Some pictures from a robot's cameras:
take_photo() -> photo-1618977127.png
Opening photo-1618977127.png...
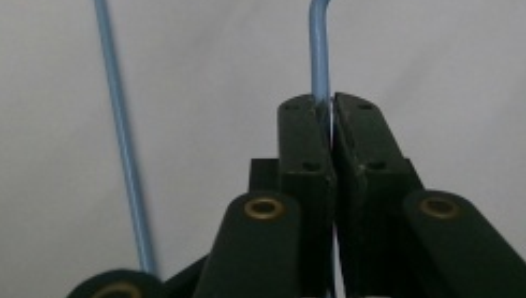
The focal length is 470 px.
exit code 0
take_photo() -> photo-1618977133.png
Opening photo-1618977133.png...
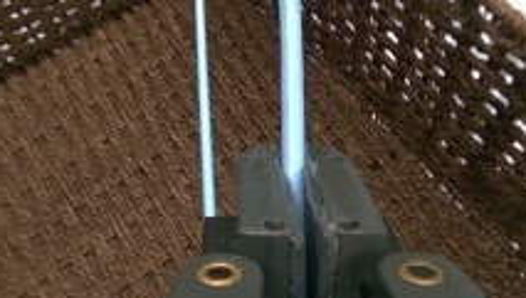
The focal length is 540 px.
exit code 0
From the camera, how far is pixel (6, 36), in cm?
30.6
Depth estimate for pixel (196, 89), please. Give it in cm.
30.6
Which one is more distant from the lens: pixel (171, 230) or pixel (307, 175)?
pixel (171, 230)
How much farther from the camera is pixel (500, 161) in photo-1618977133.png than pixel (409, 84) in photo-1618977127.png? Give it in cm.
3.8
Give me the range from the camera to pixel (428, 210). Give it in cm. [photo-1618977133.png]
26.1
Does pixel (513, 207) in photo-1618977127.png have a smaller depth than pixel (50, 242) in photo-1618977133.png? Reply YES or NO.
YES
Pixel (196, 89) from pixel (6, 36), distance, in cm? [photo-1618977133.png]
11.7
